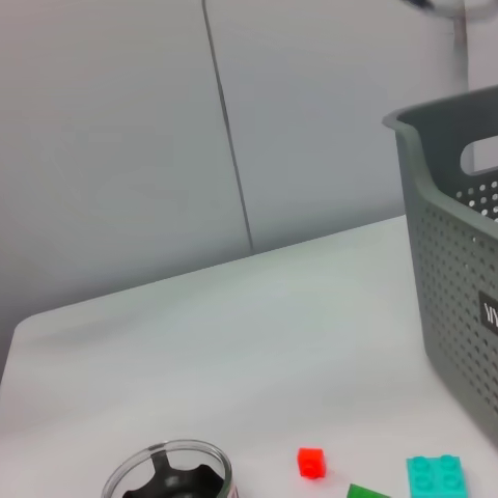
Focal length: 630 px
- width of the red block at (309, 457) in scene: 17 mm
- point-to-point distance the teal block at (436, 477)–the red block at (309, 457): 77 mm
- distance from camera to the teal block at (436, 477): 375 mm
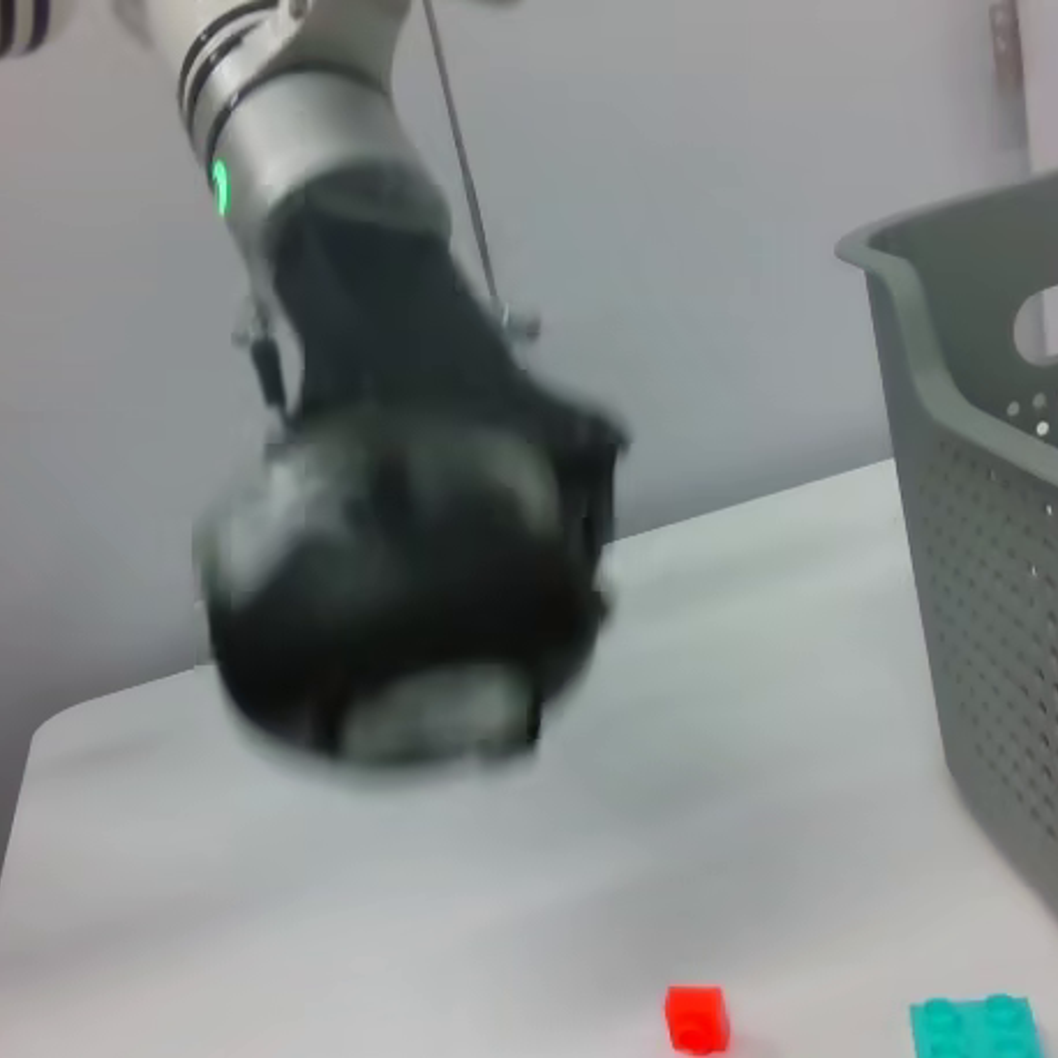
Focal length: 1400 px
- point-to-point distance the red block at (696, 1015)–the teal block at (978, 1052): 75 mm
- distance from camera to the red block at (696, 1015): 402 mm
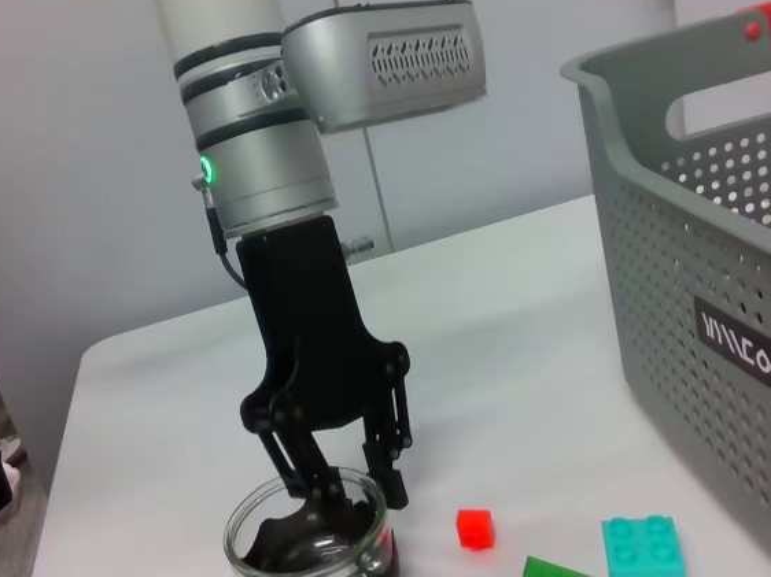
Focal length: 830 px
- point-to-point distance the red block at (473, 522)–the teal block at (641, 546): 76 mm
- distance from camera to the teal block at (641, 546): 371 mm
